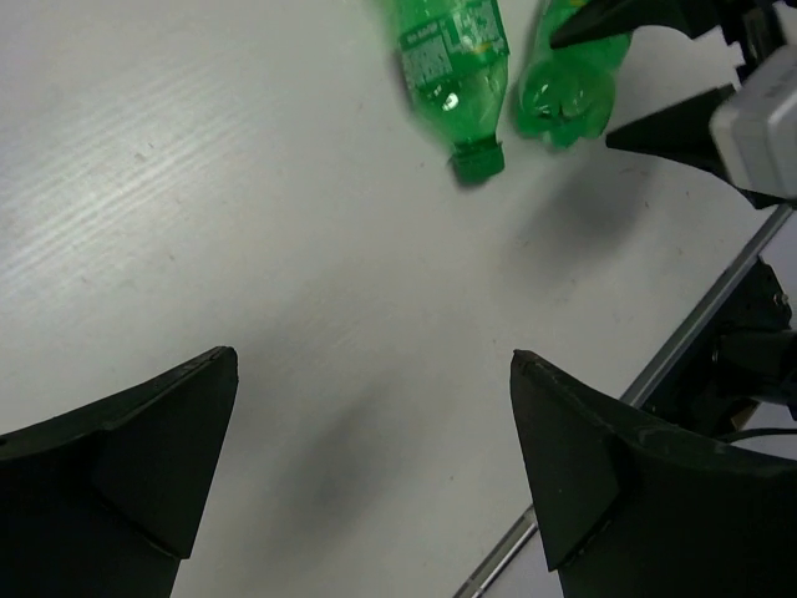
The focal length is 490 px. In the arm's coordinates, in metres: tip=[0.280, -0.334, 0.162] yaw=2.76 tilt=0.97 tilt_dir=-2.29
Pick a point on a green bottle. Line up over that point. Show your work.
Green bottle: pixel (565, 87)
Where the gripper would land: (272, 334)
Offset right in the image ≈ 0.167 m
Offset up in the image ≈ 0.151 m
Image right, in the arm's axes = (cos(yaw), sin(yaw)) = (cos(2.76), sin(2.76)) = (-0.928, 0.372)
Image up, in the arm's axes = (-sin(yaw), cos(yaw)) = (-0.372, -0.928)
Move = offset right × image right + offset up × image up = 0.167 × (-0.928, 0.372) + 0.151 × (-0.372, -0.928) = (-0.211, -0.078) m
Goal = tip + move = (0.280, -0.334) + (-0.211, -0.078) = (0.069, -0.412) m
Length of the move = √((-0.211)² + (-0.078)²) = 0.225 m
Lined up before moving (within 0.02 m)? 0.225 ≥ 0.02, so no
